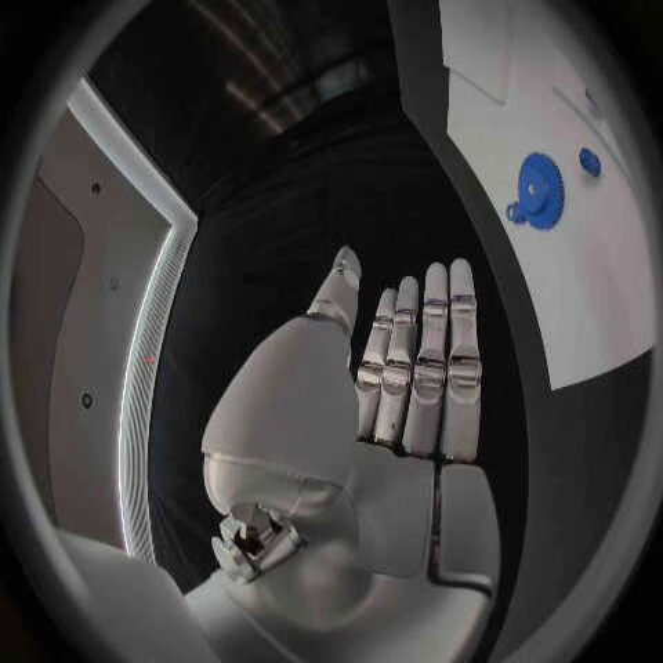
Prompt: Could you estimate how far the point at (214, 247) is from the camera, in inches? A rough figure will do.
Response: Around 43 inches.

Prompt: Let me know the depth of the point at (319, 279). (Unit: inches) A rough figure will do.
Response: Around 28 inches.

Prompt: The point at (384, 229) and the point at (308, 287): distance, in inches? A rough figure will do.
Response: Around 14 inches.

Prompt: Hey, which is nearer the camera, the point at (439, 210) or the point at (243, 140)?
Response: The point at (439, 210).

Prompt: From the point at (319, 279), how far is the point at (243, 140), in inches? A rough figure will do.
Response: Around 41 inches.

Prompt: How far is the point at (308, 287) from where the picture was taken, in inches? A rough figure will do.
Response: Around 28 inches.

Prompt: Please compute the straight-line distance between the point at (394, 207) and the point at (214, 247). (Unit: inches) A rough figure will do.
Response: Around 45 inches.

